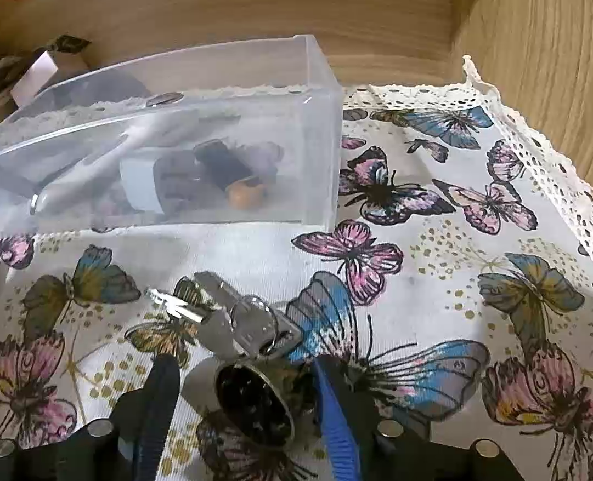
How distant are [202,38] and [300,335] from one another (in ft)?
1.13

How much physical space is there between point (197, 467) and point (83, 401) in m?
0.06

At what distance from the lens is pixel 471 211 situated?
0.19 meters

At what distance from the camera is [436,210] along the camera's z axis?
0.19m

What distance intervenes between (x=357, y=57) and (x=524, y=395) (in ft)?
1.19

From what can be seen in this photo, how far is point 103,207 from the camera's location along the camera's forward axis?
0.575 ft

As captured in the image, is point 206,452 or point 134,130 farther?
point 134,130

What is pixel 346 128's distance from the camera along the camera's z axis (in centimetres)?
27.0

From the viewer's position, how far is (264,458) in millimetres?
97

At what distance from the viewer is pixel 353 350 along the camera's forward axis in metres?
0.13

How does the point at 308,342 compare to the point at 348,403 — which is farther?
the point at 308,342

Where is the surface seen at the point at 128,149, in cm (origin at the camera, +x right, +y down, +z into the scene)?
(-8.0, -4.7, 14.8)

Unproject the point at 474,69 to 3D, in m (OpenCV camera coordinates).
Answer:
(0.168, -0.160, 0.253)

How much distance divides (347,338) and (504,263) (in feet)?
0.33

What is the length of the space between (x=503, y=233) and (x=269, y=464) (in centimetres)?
17.8

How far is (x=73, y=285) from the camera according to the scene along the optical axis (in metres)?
0.15

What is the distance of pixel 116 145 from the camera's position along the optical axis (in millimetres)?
146

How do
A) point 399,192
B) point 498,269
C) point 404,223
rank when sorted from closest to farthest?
1. point 498,269
2. point 404,223
3. point 399,192

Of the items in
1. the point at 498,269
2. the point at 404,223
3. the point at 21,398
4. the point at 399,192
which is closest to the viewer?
the point at 21,398

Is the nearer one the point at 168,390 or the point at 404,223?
the point at 168,390

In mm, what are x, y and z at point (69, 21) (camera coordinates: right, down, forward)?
(-252, -280, 278)

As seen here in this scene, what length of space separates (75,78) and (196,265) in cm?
24.8

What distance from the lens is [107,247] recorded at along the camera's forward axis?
0.17m
